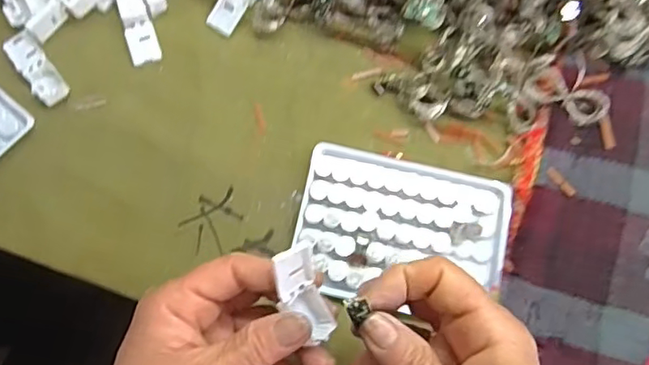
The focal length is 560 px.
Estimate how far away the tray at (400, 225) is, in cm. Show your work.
Endpoints: (295, 222), (509, 221)
Real span ≈ 13.4 cm
Apparent span = sqrt((509 - 295)^2 + (222 - 221)^2) = 214 px
Depth = focal length * real span / apparent span = 560 * 13.4 / 214 = 35.1 cm
